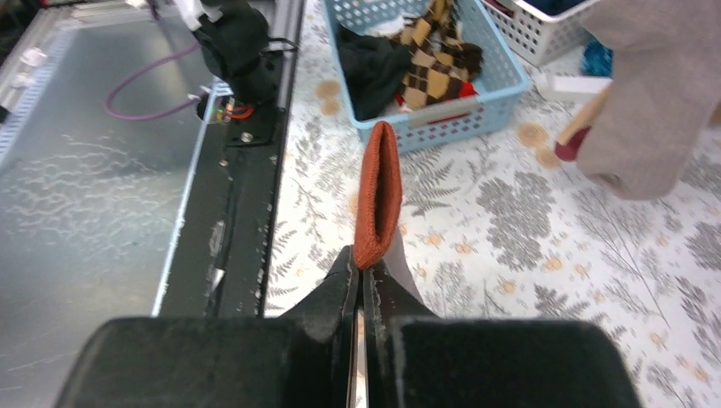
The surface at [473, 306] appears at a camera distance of 0.39 m.
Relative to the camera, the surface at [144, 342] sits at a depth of 0.03 m.
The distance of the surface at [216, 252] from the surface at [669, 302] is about 0.50 m.
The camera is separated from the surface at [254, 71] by 0.51 m.
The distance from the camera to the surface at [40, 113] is 0.63 m.
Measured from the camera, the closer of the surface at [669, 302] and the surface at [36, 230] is the surface at [669, 302].
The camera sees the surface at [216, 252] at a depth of 0.46 m.
